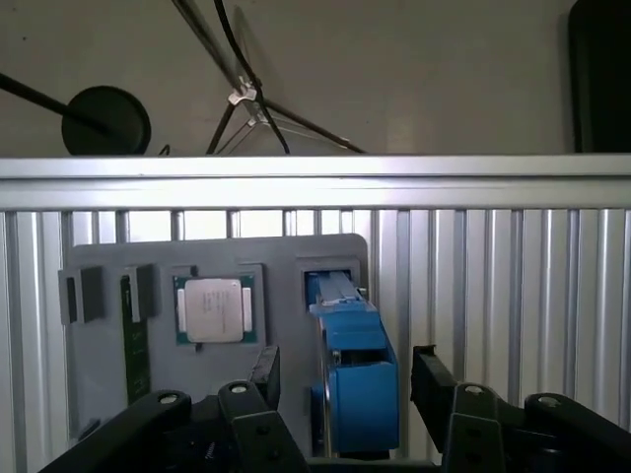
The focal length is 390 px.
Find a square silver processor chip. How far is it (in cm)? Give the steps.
Pixel: (213, 301)
Edges: (213, 279), (213, 342)
Size in the image = 342 - 279 = 63 px
Physical size ~ 4.2 cm
Depth = focal length * physical size / size in the image = 390 * 4.2 / 63 = 26.0 cm
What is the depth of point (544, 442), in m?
0.10
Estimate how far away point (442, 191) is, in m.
0.28
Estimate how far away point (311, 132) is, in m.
1.08
